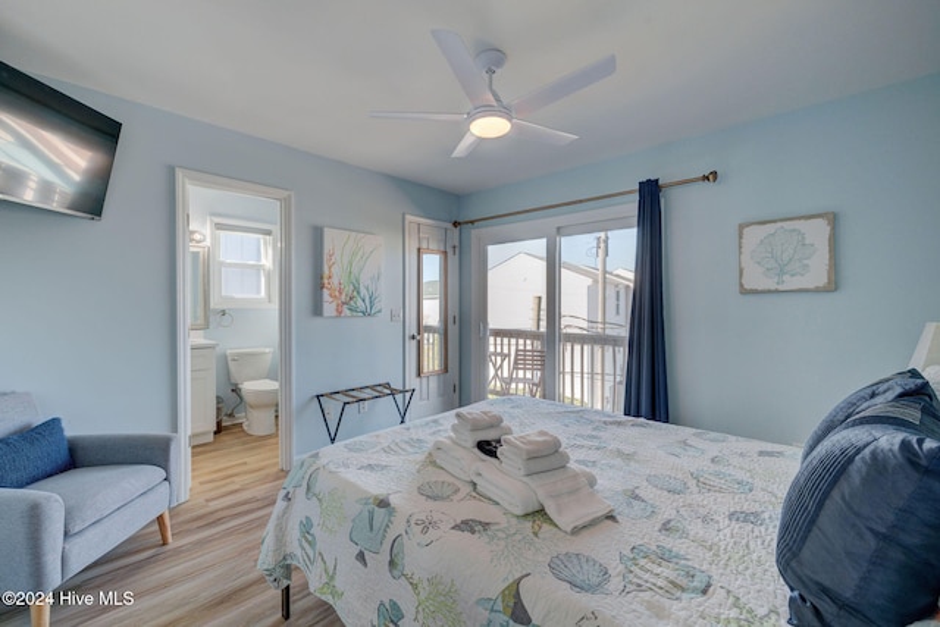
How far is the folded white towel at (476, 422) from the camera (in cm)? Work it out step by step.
Endpoints: (456, 420), (503, 420)
Physical size: about 18.8 cm
Size in the image = 503 - 456 = 47 px
Focal length: about 410 px
Distance = focal length * physical size / size in the image = 410 * 18.8 / 47 = 164.0 cm
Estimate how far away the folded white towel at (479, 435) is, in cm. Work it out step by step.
Endpoints: (450, 429), (512, 432)
Physical size: about 24.7 cm
Size in the image = sqrt((512 - 450)^2 + (432 - 429)^2) = 62 px
Distance = focal length * physical size / size in the image = 410 * 24.7 / 62 = 163.3 cm
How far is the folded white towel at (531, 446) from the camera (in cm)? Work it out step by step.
Endpoints: (501, 448), (560, 439)
Physical size: about 19.7 cm
Size in the image = sqrt((560 - 501)^2 + (448 - 439)^2) = 60 px
Distance = focal length * physical size / size in the image = 410 * 19.7 / 60 = 134.6 cm
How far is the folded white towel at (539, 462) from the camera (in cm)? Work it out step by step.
Endpoints: (498, 457), (570, 461)
Physical size: about 23.9 cm
Size in the image = sqrt((570 - 498)^2 + (461 - 457)^2) = 72 px
Distance = focal length * physical size / size in the image = 410 * 23.9 / 72 = 136.1 cm
